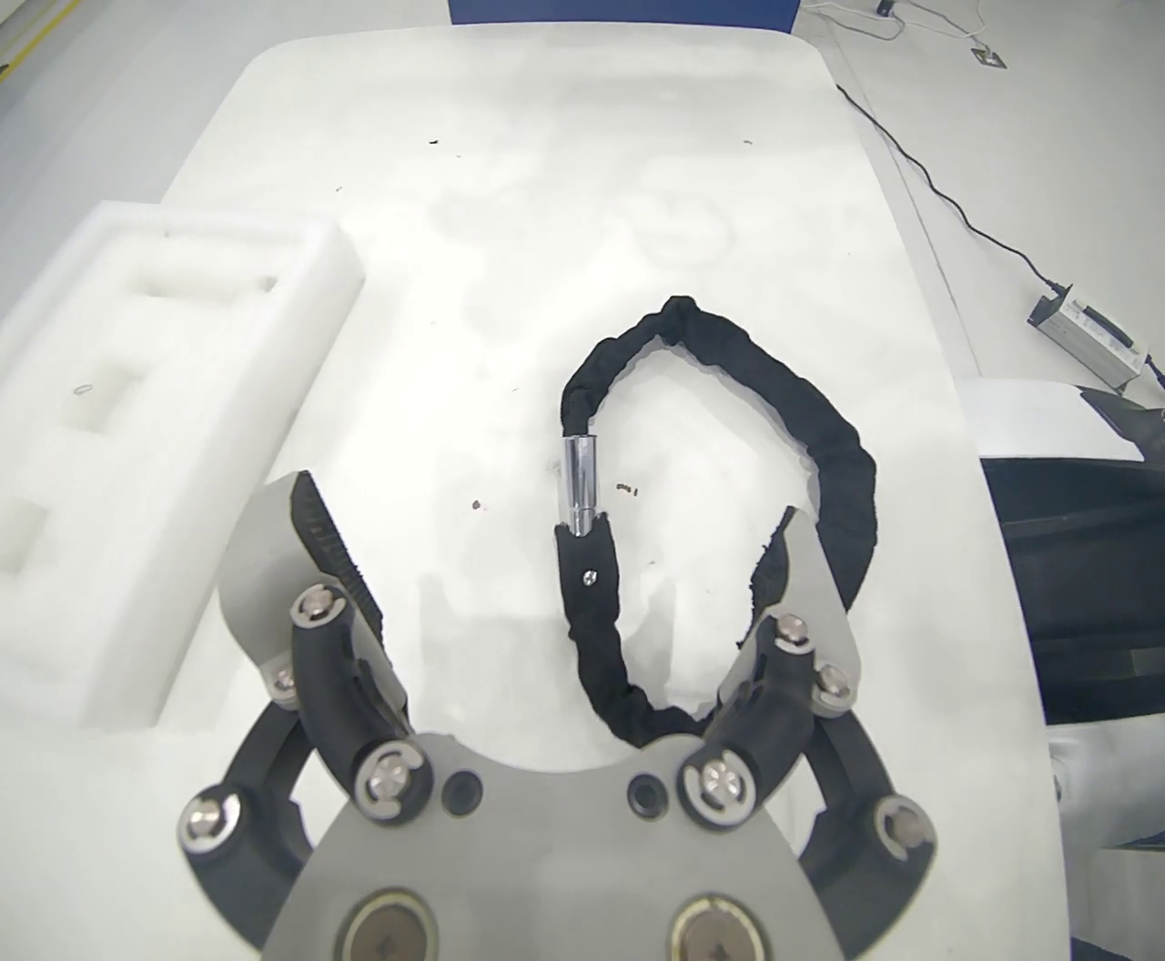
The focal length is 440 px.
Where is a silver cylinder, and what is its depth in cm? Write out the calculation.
Pixel: (581, 484)
Edges: (578, 435), (581, 535)
Span in the image = √((581 − 578)² + (535 − 435)²) = 100 px
Real span ≈ 4.7 cm
Depth = focal length × real span ÷ span in the image = 440 × 4.7 ÷ 100 = 20.7 cm
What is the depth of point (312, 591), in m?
0.09
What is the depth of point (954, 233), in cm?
112.9
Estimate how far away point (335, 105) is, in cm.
38.2
